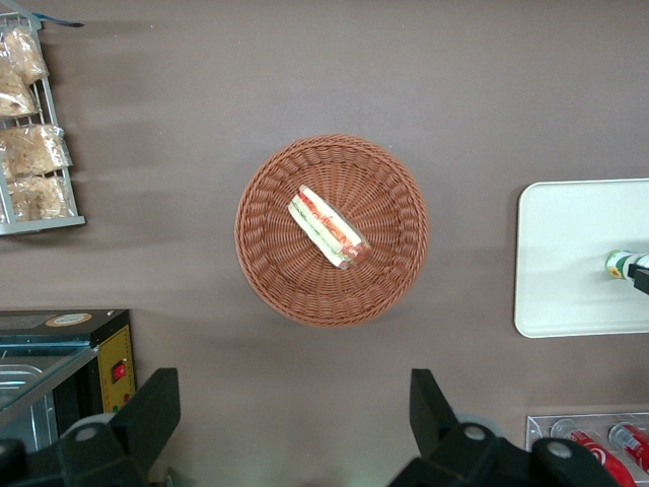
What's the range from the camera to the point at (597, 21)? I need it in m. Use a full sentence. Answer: Seen from the camera, the point at (597, 21) lies at a depth of 0.587 m.
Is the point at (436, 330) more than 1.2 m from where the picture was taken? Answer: no
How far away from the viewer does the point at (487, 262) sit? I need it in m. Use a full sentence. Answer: The camera sees the point at (487, 262) at a depth of 0.640 m.
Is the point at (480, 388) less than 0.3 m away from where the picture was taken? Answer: no
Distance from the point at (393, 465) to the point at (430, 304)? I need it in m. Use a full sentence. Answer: The distance separating the point at (430, 304) and the point at (393, 465) is roughly 0.299 m.
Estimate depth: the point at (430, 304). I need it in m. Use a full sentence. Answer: The range from the camera to the point at (430, 304) is 0.649 m.
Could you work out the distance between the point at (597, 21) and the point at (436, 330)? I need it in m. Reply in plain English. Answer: Straight-line distance, the point at (597, 21) to the point at (436, 330): 0.529 m.
